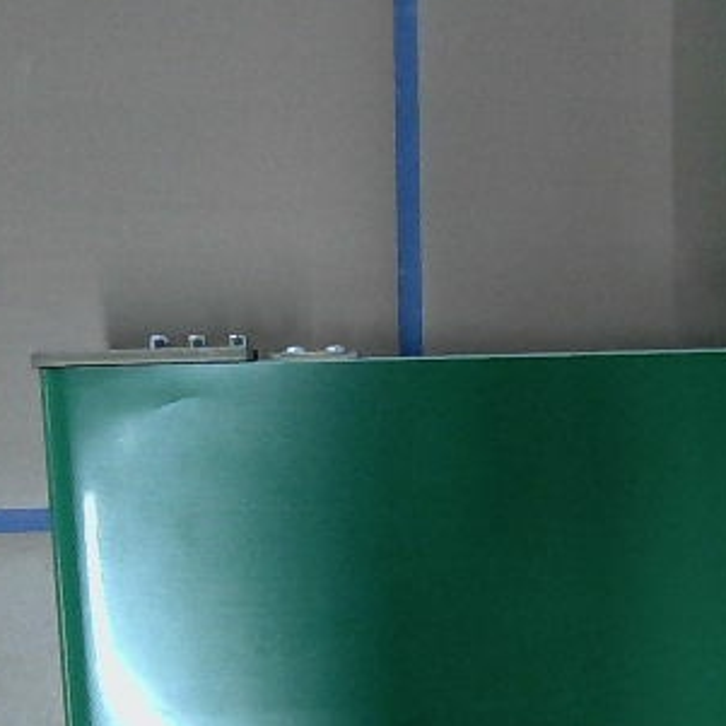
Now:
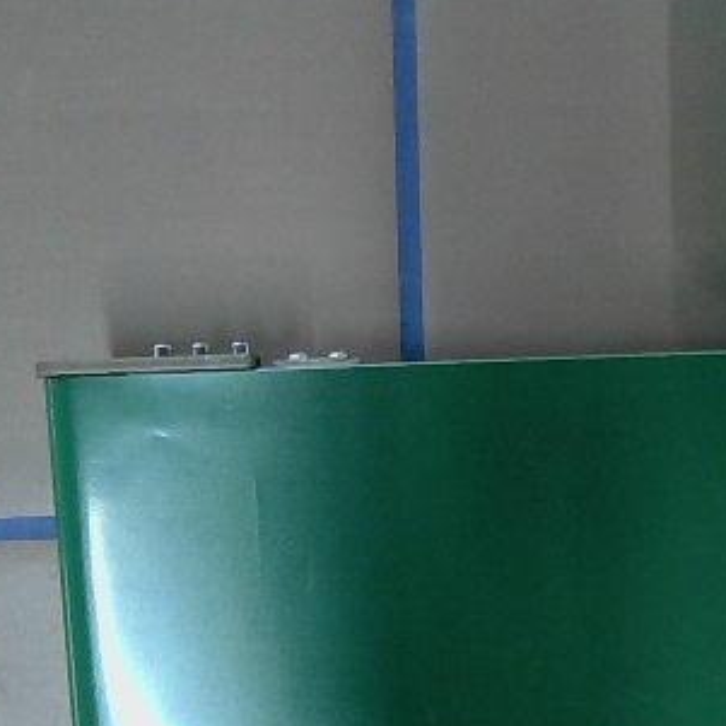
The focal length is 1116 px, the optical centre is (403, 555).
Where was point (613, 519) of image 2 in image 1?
[611, 517]
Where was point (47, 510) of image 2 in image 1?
[42, 502]
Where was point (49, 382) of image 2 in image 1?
[44, 373]
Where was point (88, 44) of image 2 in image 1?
[87, 33]
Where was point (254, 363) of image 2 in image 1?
[251, 355]
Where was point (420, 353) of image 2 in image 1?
[419, 348]
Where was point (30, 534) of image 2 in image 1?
[25, 526]
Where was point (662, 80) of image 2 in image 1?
[665, 75]
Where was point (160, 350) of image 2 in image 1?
[156, 342]
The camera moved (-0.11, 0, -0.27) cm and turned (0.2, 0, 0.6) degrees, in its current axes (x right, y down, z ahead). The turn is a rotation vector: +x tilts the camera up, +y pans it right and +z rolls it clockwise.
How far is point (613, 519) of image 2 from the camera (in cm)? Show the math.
Same point in image 1: (611, 517)
Lens distortion: small
With the camera's turn undone = (611, 517) rotated by (-0.2, 0, -0.6) degrees = (611, 519)
Disparity in x = 611 - 613 = -2 px, too small to triangulate
Depth: about 41.7 cm
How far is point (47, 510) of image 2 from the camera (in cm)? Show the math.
Same point in image 1: (42, 502)
Lens distortion: small
With the camera's turn undone = (42, 502) rotated by (-0.2, 0, -0.6) degrees = (42, 510)
Disparity in x = 42 - 47 = -5 px, too small to triangulate
Depth: about 48.5 cm
